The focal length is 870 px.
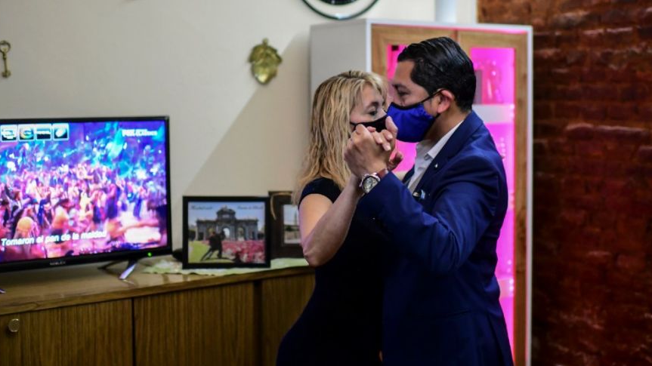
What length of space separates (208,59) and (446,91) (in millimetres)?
1806

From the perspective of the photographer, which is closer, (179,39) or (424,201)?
(424,201)

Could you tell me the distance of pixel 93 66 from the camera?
11.2 ft

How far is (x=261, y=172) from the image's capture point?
153 inches

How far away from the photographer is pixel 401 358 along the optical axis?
2.09 meters

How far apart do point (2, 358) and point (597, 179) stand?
2.56 metres

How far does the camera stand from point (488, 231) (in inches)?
81.7

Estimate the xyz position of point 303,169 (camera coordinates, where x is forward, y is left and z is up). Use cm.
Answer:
(246, 6, 4)

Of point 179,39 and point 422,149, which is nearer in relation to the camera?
point 422,149

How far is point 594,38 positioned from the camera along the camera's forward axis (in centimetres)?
385

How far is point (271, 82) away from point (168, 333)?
4.13ft

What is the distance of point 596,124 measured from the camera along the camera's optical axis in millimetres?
3869

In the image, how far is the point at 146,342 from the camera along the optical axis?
3.11 meters

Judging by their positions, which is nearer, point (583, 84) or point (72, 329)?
point (72, 329)

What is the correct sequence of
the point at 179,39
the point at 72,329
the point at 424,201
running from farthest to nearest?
the point at 179,39
the point at 72,329
the point at 424,201

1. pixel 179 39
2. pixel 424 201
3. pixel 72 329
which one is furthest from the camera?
pixel 179 39

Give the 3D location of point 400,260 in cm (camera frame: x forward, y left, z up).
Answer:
(213, -18, -19)

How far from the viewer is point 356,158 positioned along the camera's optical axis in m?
1.89

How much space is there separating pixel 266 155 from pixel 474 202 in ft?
6.77

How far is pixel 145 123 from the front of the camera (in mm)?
3271

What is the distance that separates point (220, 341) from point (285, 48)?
1.36m

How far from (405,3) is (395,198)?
2.60 meters

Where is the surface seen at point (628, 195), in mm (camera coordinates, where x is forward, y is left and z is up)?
(3752, -1311, -52)
